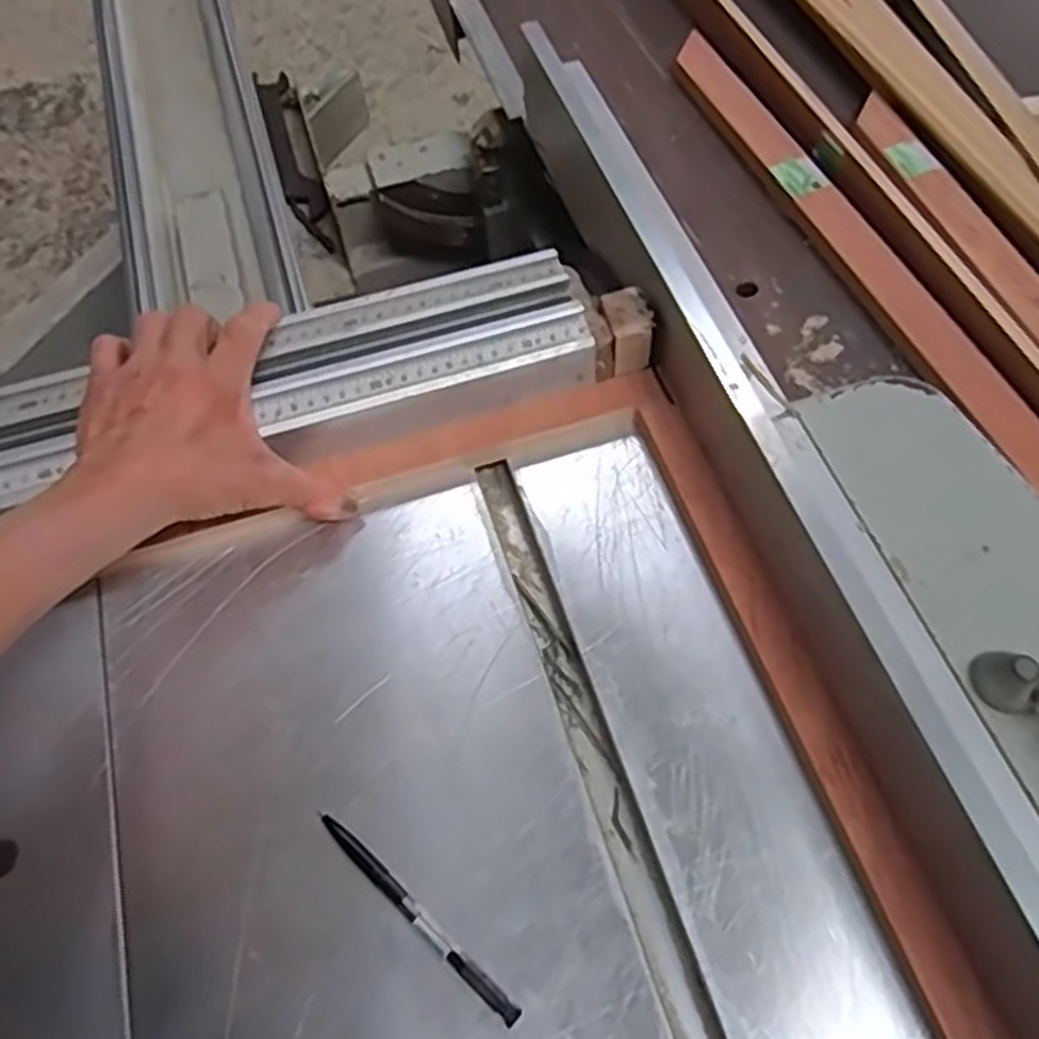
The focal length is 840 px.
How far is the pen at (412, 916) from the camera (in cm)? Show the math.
Opposite edges: (322, 813), (516, 1021)
Physical size across the view ≈ 14.5 cm
Apparent size = √((516 - 322)² + (1021 - 813)²) = 284 px
Distance from the camera = focal length × physical size / apparent size = 840 × 14.5 / 284 = 42.9 cm
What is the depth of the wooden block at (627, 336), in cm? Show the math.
Opposite edges: (622, 288), (639, 371)
Physical size across the view ≈ 5.8 cm
Apparent size = √((639 - 622)² + (371 - 288)²) = 85 px
Distance from the camera = focal length × physical size / apparent size = 840 × 5.8 / 85 = 57.3 cm
